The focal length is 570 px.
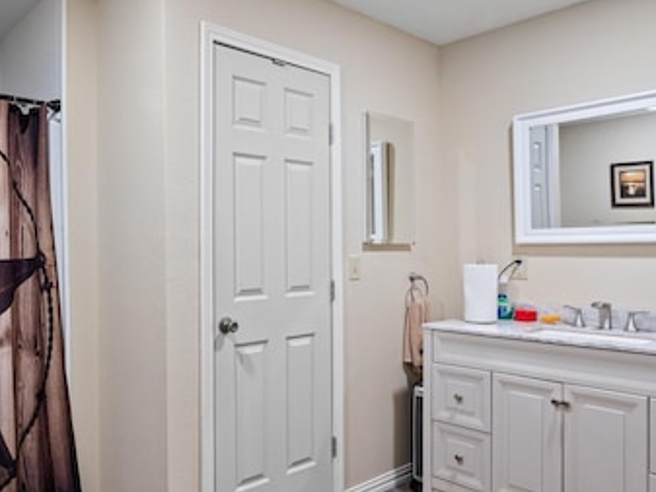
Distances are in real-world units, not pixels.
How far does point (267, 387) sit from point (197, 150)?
1044 millimetres

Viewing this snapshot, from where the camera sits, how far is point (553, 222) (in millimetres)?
3113

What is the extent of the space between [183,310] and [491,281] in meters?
1.61

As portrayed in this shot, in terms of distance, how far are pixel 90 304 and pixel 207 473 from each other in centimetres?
93

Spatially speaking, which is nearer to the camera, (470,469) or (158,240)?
(158,240)

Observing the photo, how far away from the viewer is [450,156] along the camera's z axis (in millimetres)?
3505

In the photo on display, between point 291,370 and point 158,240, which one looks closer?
point 158,240

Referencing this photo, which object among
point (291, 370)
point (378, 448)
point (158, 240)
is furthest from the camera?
point (378, 448)

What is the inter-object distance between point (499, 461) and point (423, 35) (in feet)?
7.30

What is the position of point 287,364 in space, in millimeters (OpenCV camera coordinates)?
(-192, 528, 2536)

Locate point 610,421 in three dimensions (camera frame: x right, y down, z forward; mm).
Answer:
(1042, 674, 2413)

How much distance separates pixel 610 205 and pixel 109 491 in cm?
263

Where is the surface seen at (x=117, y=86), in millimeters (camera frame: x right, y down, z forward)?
(-894, -677, 2342)

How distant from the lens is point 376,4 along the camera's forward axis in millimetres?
2914

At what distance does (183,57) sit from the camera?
2154 millimetres

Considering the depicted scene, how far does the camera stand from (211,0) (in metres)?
2.26

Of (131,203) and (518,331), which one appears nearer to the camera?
(131,203)

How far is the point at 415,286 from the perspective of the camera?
3.28 meters

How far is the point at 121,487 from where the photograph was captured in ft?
7.57

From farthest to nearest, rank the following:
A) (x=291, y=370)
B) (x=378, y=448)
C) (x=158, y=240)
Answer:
(x=378, y=448) > (x=291, y=370) > (x=158, y=240)

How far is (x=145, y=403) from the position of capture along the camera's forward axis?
2183mm

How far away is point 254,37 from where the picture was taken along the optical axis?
243 cm

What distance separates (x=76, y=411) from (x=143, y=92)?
143 centimetres
